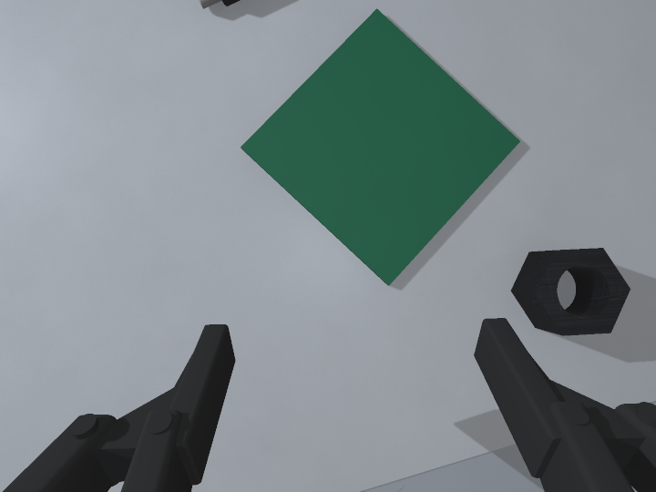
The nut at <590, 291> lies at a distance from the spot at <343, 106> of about five inches.
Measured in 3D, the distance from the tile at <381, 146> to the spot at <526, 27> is three inches.
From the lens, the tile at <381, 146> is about six inches away.
